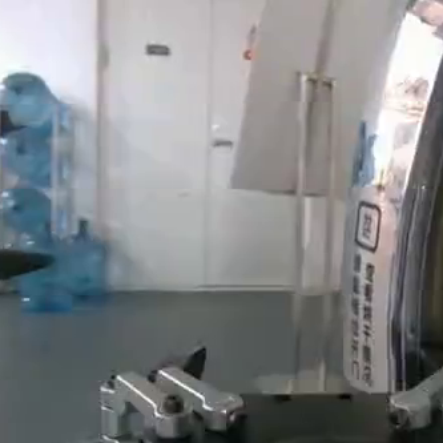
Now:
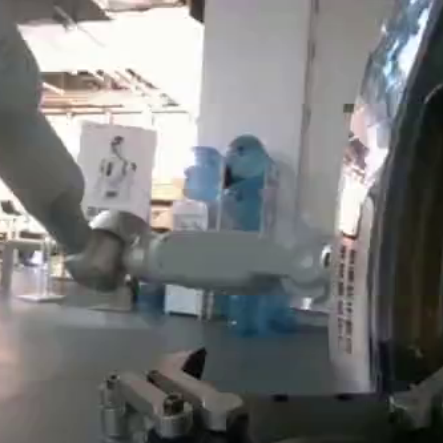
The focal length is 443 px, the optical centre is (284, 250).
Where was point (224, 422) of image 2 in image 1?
on the gripper
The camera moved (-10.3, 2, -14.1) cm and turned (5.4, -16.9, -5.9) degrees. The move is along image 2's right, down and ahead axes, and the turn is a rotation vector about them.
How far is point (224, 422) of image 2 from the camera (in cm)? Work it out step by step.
Same point in image 1: it moves with the camera, so can't triangulate
Depth by eye ≈ 12.0 cm
